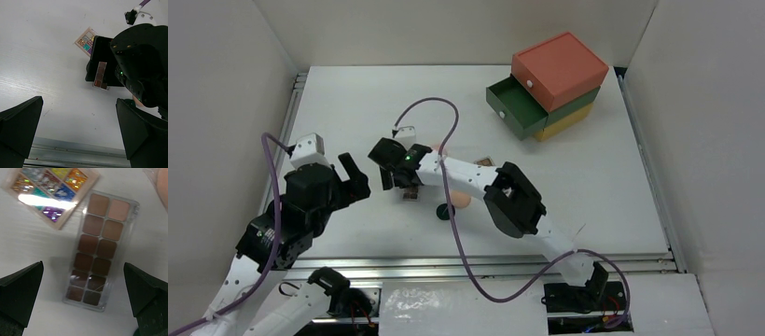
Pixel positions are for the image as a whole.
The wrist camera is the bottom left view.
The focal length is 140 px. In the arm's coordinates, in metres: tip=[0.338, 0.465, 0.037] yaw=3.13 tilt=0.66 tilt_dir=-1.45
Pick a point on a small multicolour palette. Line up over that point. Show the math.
Small multicolour palette: pixel (50, 193)
Going straight down, the gripper lands at: (84, 261)
Gap right in the picture ≈ -0.035 m
Gap up in the picture ≈ 0.076 m
Picture right, in the arm's axes = (cos(yaw), sin(yaw)) = (cos(3.13), sin(3.13)) = (-1.000, 0.012)
Picture up, in the arm's axes = (-sin(yaw), cos(yaw)) = (-0.012, -1.000)
Move = gap right * picture right + gap up * picture up = -0.035 * (-1.000, 0.012) + 0.076 * (-0.012, -1.000) = (0.034, -0.076) m
Goal = tip + move = (0.338, 0.465) + (0.034, -0.076) = (0.372, 0.389) m
Distance to move = sqrt(0.034^2 + (-0.076)^2) = 0.083 m
Lined up before the move (within 0.02 m)? 0.083 >= 0.02, so no
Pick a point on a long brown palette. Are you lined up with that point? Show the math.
Long brown palette: pixel (97, 267)
Going straight down, the gripper lands at: (84, 261)
Gap right in the picture ≈ 0.015 m
Gap up in the picture ≈ -0.006 m
Picture right, in the arm's axes = (cos(yaw), sin(yaw)) = (cos(3.13), sin(3.13)) = (-1.000, 0.012)
Picture up, in the arm's axes = (-sin(yaw), cos(yaw)) = (-0.012, -1.000)
Move = gap right * picture right + gap up * picture up = 0.015 * (-1.000, 0.012) + (-0.006) * (-0.012, -1.000) = (-0.015, 0.006) m
Goal = tip + move = (0.338, 0.465) + (-0.015, 0.006) = (0.323, 0.471) m
Distance to move = sqrt((-0.015)^2 + 0.006^2) = 0.016 m
Lined up (within 0.02 m)? 0.016 < 0.02, so yes
